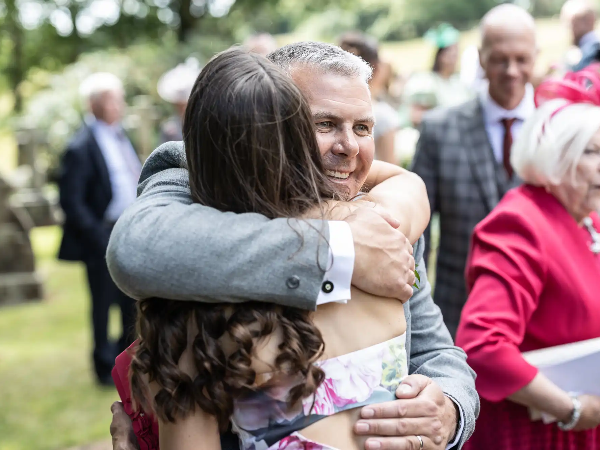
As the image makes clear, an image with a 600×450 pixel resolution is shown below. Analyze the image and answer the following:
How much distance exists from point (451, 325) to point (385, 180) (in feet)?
6.19

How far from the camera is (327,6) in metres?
21.8

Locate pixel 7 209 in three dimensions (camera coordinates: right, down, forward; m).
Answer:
(-3.84, -0.20, 9.23)

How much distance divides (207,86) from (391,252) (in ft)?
1.73

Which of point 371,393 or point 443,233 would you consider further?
point 443,233

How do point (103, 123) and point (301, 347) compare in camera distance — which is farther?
point (103, 123)

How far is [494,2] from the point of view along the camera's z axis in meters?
40.1

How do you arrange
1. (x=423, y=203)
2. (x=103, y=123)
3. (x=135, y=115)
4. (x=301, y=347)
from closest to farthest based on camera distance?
(x=301, y=347)
(x=423, y=203)
(x=103, y=123)
(x=135, y=115)

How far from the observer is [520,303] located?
238 centimetres

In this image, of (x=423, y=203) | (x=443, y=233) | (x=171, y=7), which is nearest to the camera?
(x=423, y=203)

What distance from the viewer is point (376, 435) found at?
151cm

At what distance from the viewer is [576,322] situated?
2.46 metres

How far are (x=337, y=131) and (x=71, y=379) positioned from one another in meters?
5.36

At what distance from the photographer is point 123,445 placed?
1.73m

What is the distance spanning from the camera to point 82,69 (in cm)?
1569

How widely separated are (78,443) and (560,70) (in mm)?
5529

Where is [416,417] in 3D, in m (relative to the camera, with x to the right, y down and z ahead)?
(0.26, 0.43, 1.59)

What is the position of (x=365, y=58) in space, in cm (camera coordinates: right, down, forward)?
(44, -113, 477)

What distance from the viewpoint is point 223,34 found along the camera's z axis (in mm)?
18383

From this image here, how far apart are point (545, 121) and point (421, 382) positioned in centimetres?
141

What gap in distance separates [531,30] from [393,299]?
8.86 feet

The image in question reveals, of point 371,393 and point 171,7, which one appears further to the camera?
point 171,7

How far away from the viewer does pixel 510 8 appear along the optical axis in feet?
12.5
